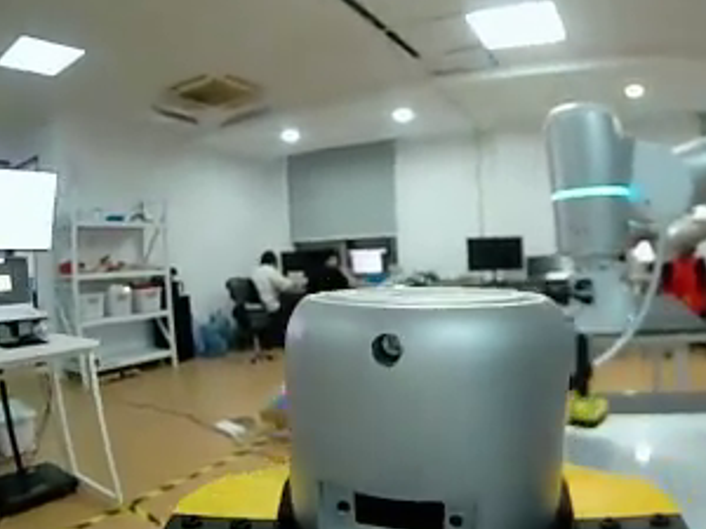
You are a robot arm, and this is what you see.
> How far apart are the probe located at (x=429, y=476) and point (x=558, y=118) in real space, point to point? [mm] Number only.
584
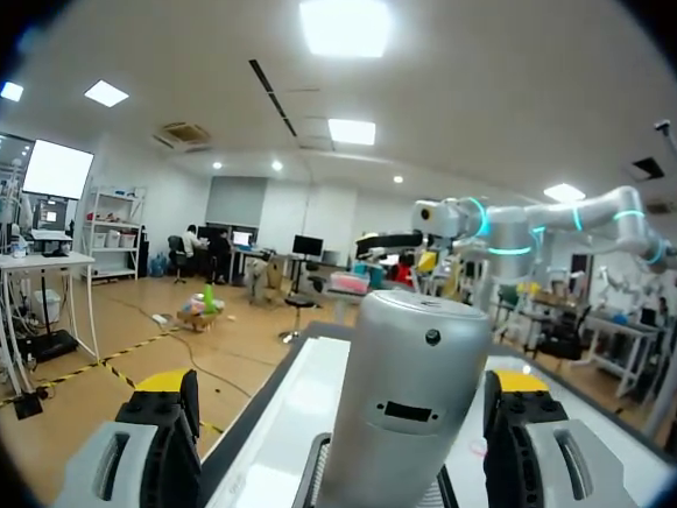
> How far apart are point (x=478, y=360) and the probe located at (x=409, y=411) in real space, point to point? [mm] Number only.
26
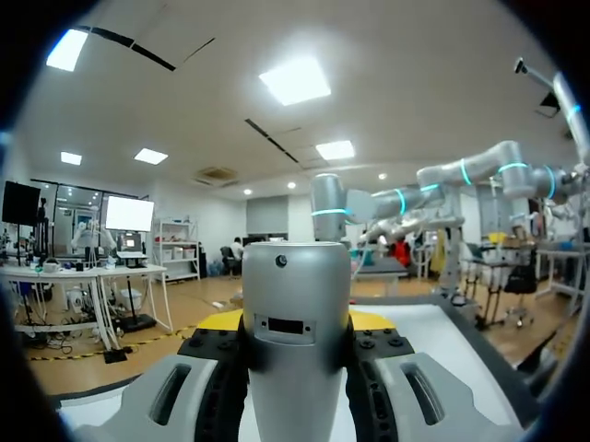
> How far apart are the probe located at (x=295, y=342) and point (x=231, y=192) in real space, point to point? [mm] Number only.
5737
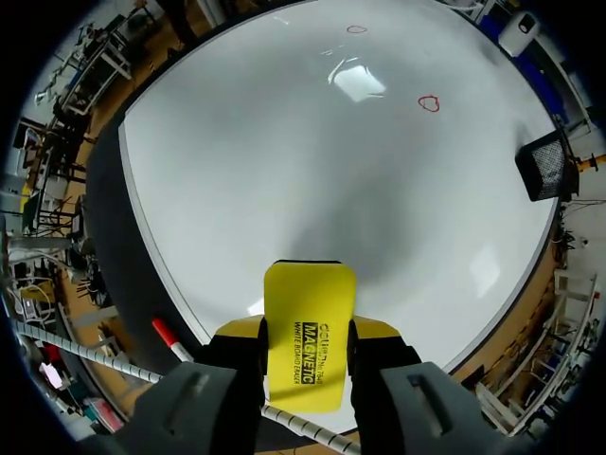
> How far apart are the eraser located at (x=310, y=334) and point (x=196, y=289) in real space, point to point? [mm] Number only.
135
